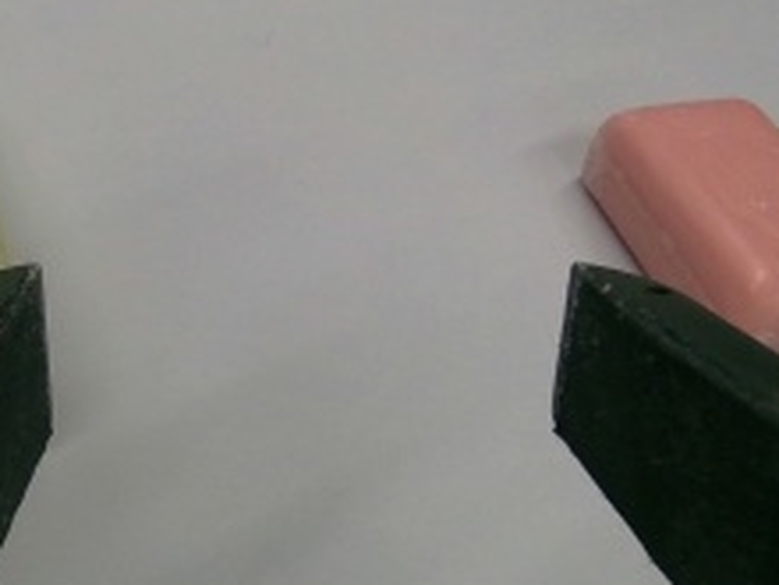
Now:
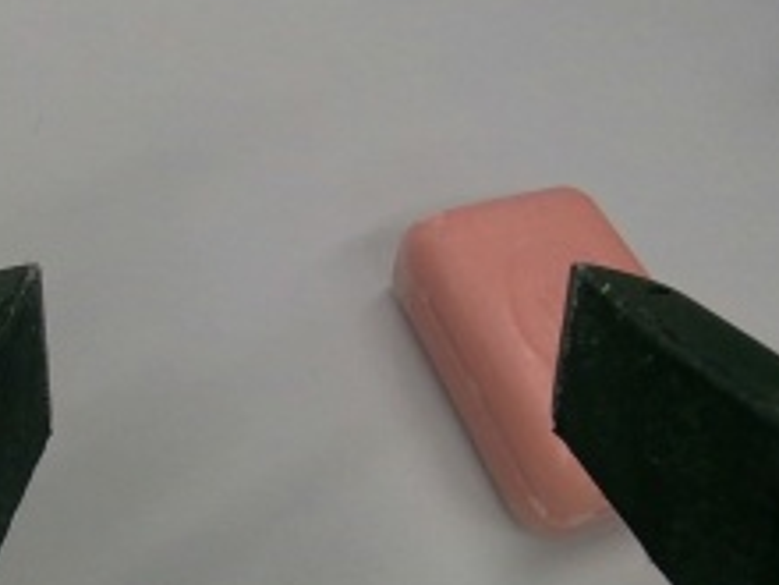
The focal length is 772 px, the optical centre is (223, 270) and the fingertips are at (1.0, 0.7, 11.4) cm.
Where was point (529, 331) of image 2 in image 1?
[719, 199]
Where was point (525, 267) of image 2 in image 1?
[709, 152]
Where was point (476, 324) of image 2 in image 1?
[671, 190]
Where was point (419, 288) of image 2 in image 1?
[614, 168]
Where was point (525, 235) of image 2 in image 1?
[707, 129]
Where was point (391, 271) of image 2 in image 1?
[583, 159]
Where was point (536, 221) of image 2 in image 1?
[714, 120]
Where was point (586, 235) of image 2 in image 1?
[757, 133]
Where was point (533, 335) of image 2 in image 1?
[723, 202]
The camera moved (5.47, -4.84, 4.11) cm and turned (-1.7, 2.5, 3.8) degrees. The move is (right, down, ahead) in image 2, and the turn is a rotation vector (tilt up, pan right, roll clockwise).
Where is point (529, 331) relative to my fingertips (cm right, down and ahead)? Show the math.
In image 1: (719, 199)
Lens distortion: small
With the camera's turn undone = (719, 199) rotated by (1.7, -2.5, -3.8) degrees = (668, 147)
Parallax in y = 147 - 331 = -184 px
Pixels from centre = 147 - 270 = -123 px
Depth = (focal length · move down - pixels from centre · move ahead) / parallax = (772 · (-4.84) - (-123) · 4.11) / (-184) = (-3736.48 - (-505.53)) / (-184) = -3230.95 / (-184) = 17.6 cm
Right of the camera = (x - centre x) · depth / focal length = (529 - 223) · 17.6 / 772 = 7.0 cm
Down from the camera = (y - centre y) · depth / focal length = (331 - 270) · 17.6 / 772 = 1.4 cm
Offset = (right, down, depth) - fingertips = (7.0, 1.4, 17.6) - (1.0, 0.7, 11.4) = (6.0, 0.7, 6.2) cm
Is that point where the fingertips would close? no
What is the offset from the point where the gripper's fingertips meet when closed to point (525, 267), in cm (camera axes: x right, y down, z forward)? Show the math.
In image 1: (709, 152)
Lens distortion: small
With the camera's turn undone = (709, 152) rotated by (1.7, -2.5, -3.8) degrees = (656, 102)
Parallax in y = 102 - 267 = -165 px
Pixels from centre = 102 - 270 = -168 px
Depth = (focal length · move down - pixels from centre · move ahead) / parallax = (772 · (-4.84) - (-168) · 4.11) / (-165) = (-3736.48 - (-690.48)) / (-165) = -3046 / (-165) = 18.5 cm
Right of the camera = (x - centre x) · depth / focal length = (525 - 223) · 18.5 / 772 = 7.2 cm
Down from the camera = (y - centre y) · depth / focal length = (267 - 270) · 18.5 / 772 = -0.1 cm
Offset = (right, down, depth) - fingertips = (7.2, -0.1, 18.5) - (1.0, 0.7, 11.4) = (6.2, -0.8, 7.1) cm
Is that point where the fingertips would close? no
